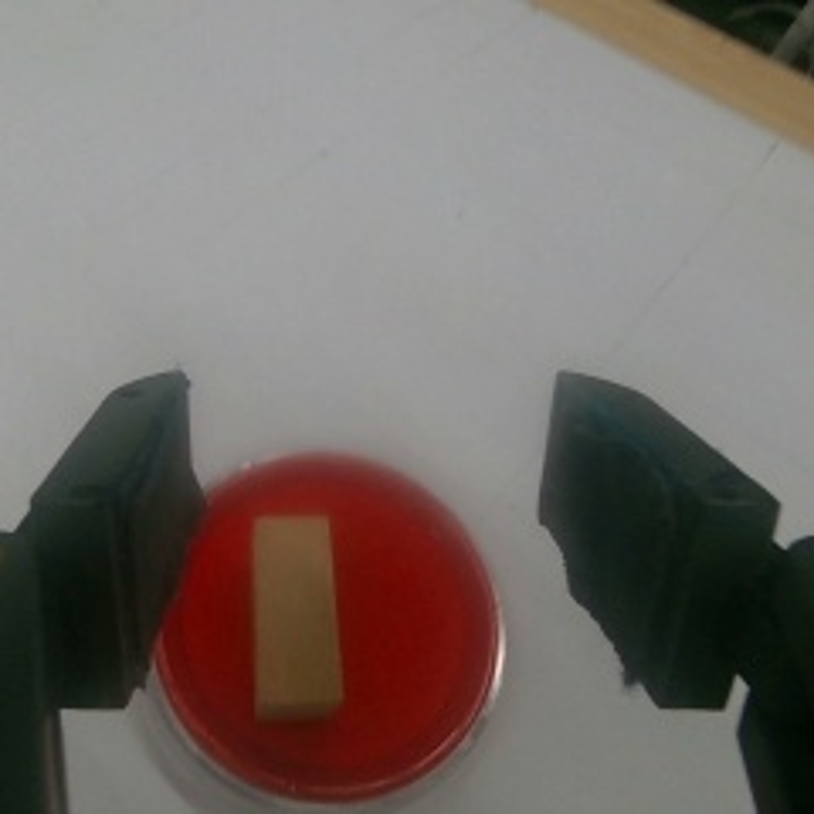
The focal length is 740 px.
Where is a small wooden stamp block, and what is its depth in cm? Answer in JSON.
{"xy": [296, 612], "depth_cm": 13.5}
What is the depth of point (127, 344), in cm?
20.8
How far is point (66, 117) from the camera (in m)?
0.26
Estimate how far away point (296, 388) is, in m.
0.21
